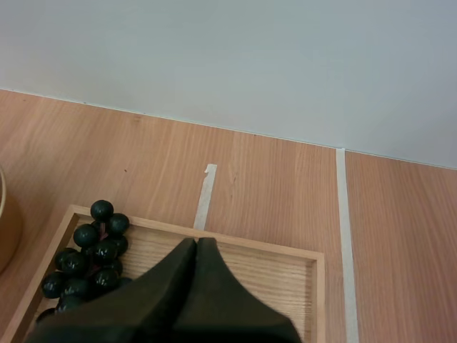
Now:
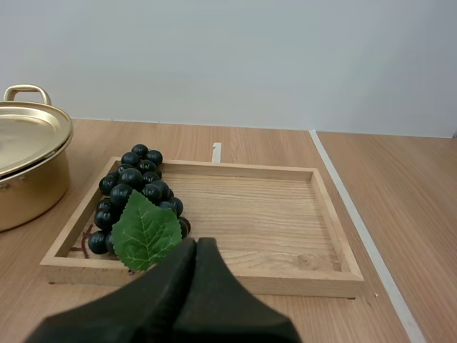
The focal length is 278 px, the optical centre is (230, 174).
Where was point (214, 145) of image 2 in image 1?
[207, 169]
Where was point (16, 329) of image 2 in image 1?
out of view
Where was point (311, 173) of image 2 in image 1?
[314, 260]
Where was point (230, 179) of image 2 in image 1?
hidden
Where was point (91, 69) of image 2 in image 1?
[41, 45]
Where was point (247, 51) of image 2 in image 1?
[267, 51]
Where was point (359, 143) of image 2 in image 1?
[395, 183]
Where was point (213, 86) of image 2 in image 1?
[214, 86]
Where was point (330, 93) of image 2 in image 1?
[379, 116]
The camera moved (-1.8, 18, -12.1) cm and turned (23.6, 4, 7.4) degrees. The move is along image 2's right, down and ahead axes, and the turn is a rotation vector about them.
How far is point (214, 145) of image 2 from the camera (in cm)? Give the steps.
Same point in image 1: (207, 169)
Lens distortion: small
Corrected for the turn = (207, 169) rotated by (-23.6, -4, -7.4) degrees = (192, 295)
Parallax in y = 295 − 145 = 150 px
Pixels from centre = 295 − 174 = 121 px
Depth = (focal length × move down − pixels from centre × move ahead) ÷ parallax = (278 × 18 − 121 × (-12.1)) ÷ 150 = (5004 − (-1464.1)) ÷ 150 = 6468.1 ÷ 150 = 43.1 cm
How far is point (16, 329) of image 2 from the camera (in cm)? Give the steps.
Same point in image 1: out of view, so can't triangulate
Estimated depth ≈ 20.3 cm
